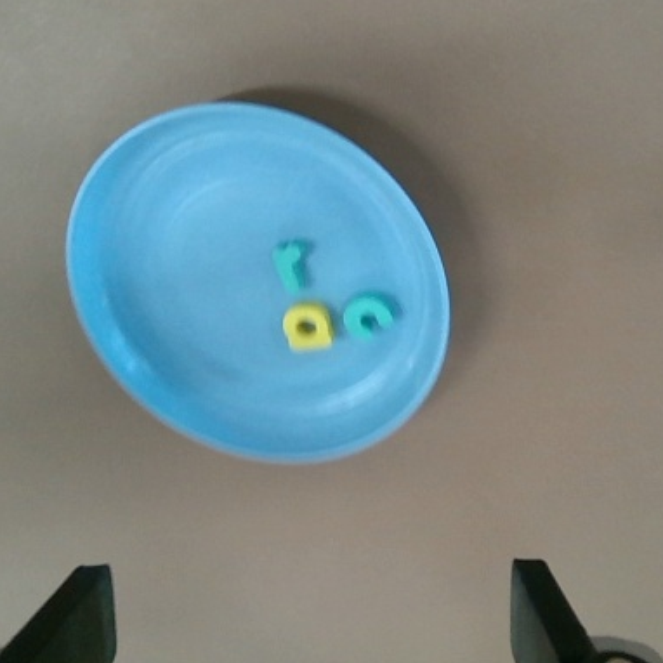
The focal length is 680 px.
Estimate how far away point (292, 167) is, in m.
0.32
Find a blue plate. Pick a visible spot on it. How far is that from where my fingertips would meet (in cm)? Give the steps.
Where the fingertips would meet: pixel (317, 577), depth ≈ 16.4 cm
Blue plate: pixel (186, 207), depth ≈ 33.6 cm
Ahead = object depth - fingertip depth = 33.6 - 16.4 = 17.2 cm
Right of the fingertips ≈ -7.6 cm
Down from the fingertips ≈ -12.0 cm
Straight-line distance = √(ahead² + right² + down²) = √(17.2² + (-7.6)² + (-12.0)²) = 22.3 cm
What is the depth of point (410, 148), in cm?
30.8
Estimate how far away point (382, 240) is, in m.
0.32
